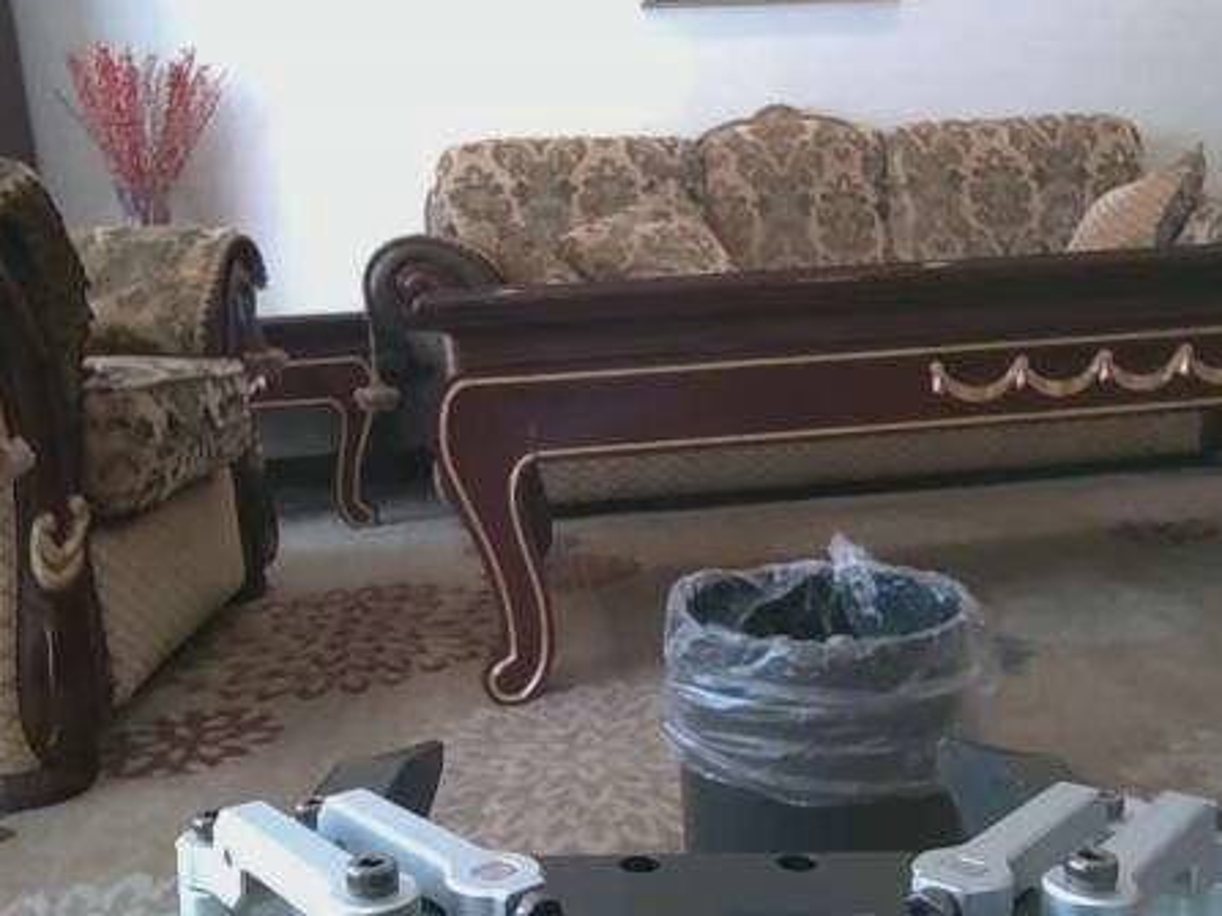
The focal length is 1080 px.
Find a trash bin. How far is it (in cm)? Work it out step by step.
Pixel: (824, 701)
Endpoints: (665, 693), (974, 693)
Size in pixels = 974 - 665 = 309 px
Real size: about 20.6 cm
Depth = focal length * real size / size in pixels = 1080 * 20.6 / 309 = 72.0 cm
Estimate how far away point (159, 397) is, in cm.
133.4
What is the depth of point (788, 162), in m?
3.01
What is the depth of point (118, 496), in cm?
127.5
